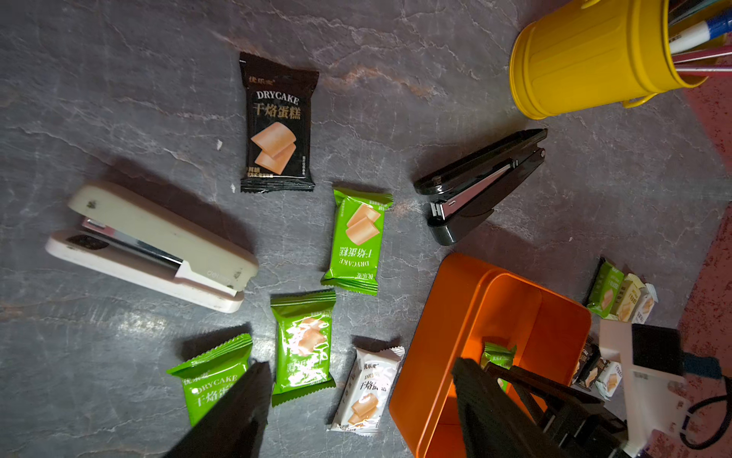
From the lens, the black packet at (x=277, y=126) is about 7.1 inches away.
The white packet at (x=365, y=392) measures 1.8 inches across.
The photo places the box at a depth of 9.9 inches.
